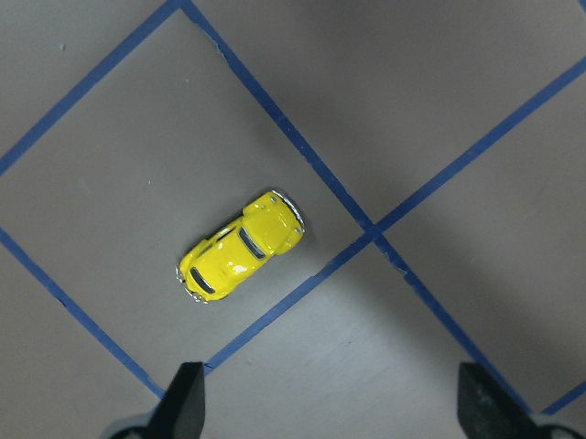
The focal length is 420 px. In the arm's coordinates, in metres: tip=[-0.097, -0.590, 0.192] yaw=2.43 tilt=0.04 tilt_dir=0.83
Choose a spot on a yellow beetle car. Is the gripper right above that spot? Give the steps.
Yellow beetle car: at (269, 228)
Spot straight below the gripper: (311, 251)
Gap right in the image ≈ -0.033 m
Gap up in the image ≈ 0.026 m
Image right, in the arm's axes = (cos(yaw), sin(yaw)) = (cos(2.43), sin(2.43)) = (-0.757, 0.653)
Image up, in the arm's axes = (-sin(yaw), cos(yaw)) = (-0.653, -0.757)
Move = gap right * image right + gap up * image up = -0.033 * (-0.757, 0.653) + 0.026 * (-0.653, -0.757) = (0.008, -0.041) m
Target = tip + move = (-0.097, -0.590) + (0.008, -0.041) = (-0.089, -0.631) m
Length of the move = sqrt(0.008^2 + (-0.041)^2) = 0.042 m
Lined up (within 0.02 m)? 0.042 >= 0.02, so no
